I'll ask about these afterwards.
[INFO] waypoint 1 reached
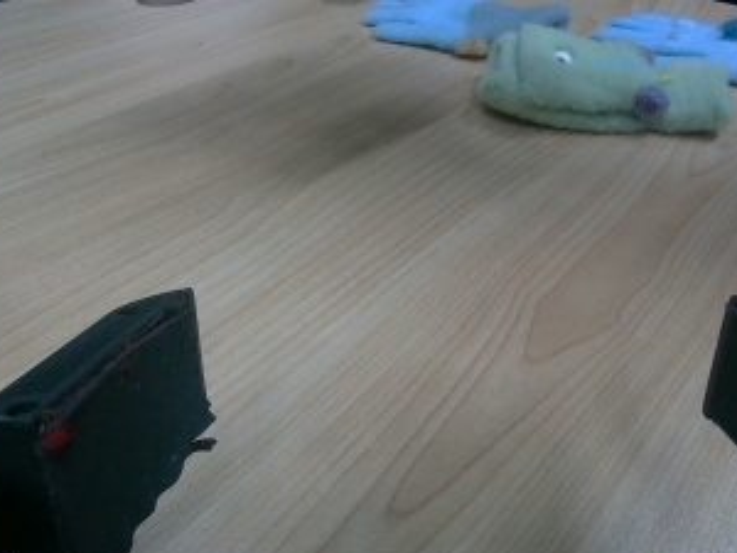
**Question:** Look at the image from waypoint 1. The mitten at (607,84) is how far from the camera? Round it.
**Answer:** Roughly 24 cm from the viewpoint.

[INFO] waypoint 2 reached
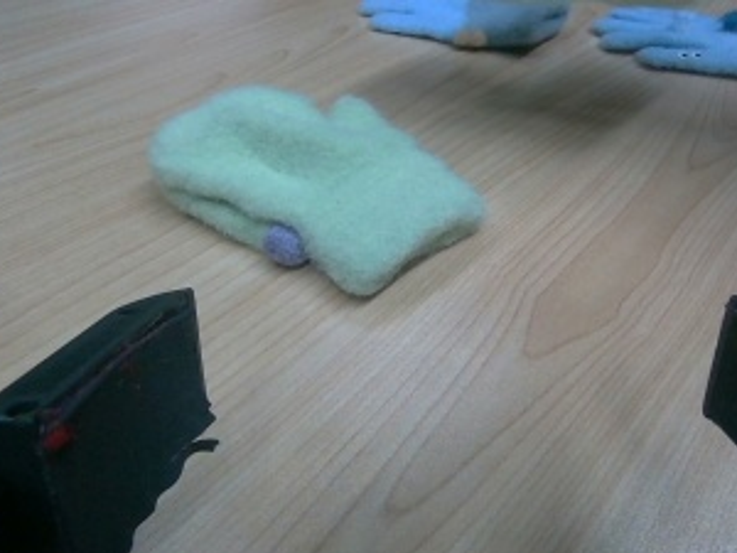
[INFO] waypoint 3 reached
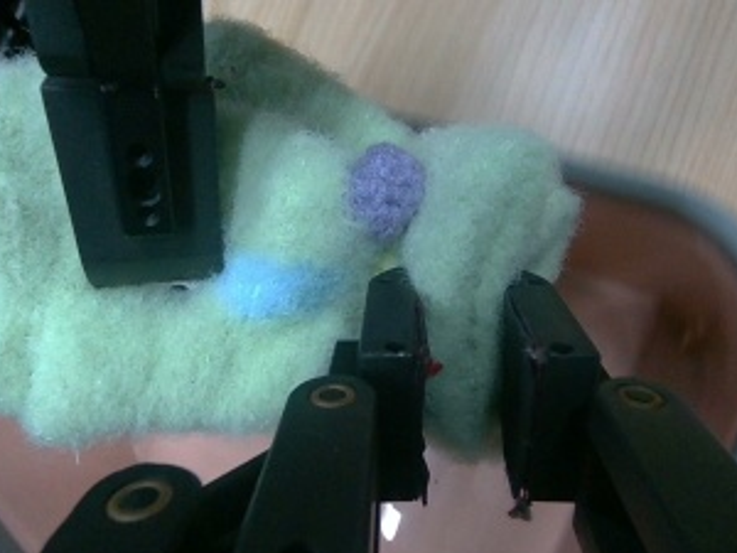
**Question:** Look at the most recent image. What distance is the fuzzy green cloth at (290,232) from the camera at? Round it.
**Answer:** Approximately 10 cm.

